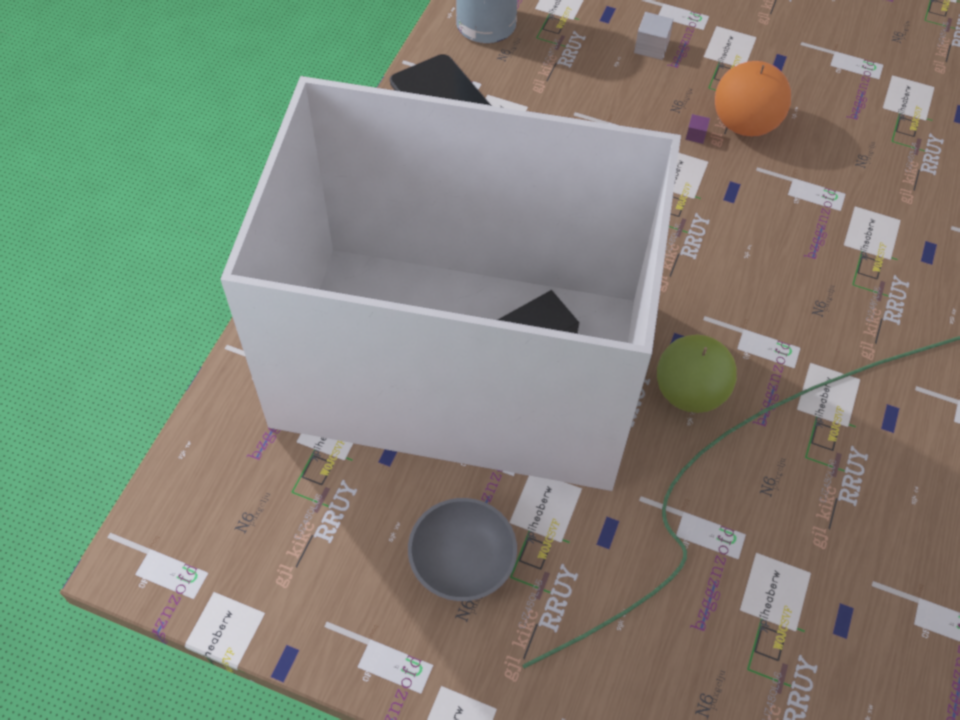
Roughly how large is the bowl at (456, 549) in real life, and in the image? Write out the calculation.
Real size ≈ 8.6 cm
Opposite edges: (408, 549), (516, 549)
Size in the image = 516 − 408 = 108 px
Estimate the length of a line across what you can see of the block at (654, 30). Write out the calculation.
Real size ≈ 4.3 cm
Opposite edges: (648, 56), (658, 15)
Size in the image = √((658 − 648)² + (56 − 15)²) = 42 px
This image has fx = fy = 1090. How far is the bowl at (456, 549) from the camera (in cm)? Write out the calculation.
Distance from the camera = focal length × real size / size in the image = 1090 × 8.6 / 108 = 86.8 cm
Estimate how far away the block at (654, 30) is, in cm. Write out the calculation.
Distance from the camera = focal length × real size / size in the image = 1090 × 4.3 / 42 = 111.6 cm
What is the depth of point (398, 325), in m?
0.760
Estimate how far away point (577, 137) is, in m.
0.847
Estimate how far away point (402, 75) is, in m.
1.153
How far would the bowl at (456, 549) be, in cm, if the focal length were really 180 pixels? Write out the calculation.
Distance from the camera = focal length × real size / size in the image = 180 × 8.6 / 108 = 14.3 cm
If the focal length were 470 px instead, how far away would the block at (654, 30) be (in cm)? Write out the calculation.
Distance from the camera = focal length × real size / size in the image = 470 × 4.3 / 42 = 48.1 cm
